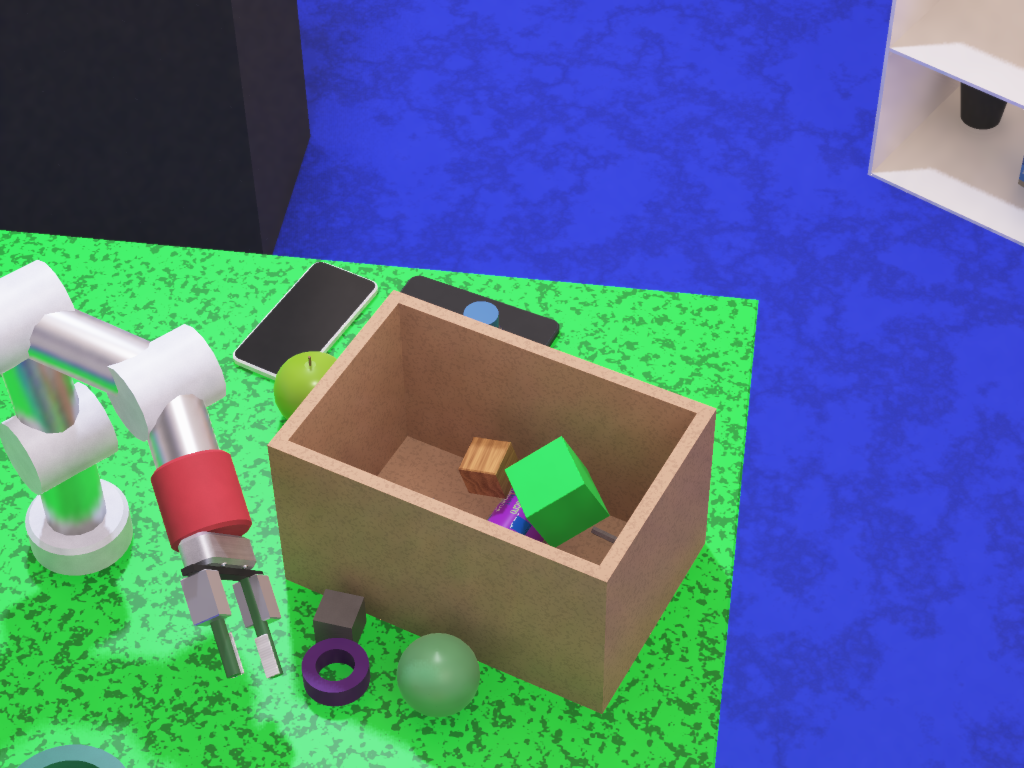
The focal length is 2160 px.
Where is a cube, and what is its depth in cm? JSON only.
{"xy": [556, 492], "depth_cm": 174.8}
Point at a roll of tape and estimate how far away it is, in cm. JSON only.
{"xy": [339, 688], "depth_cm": 173.7}
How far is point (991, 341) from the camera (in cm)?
289.1
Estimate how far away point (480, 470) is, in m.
1.815
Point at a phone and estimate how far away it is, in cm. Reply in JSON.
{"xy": [306, 318], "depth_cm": 204.5}
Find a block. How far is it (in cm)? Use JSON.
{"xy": [339, 616], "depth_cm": 176.9}
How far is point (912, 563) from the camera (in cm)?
263.1
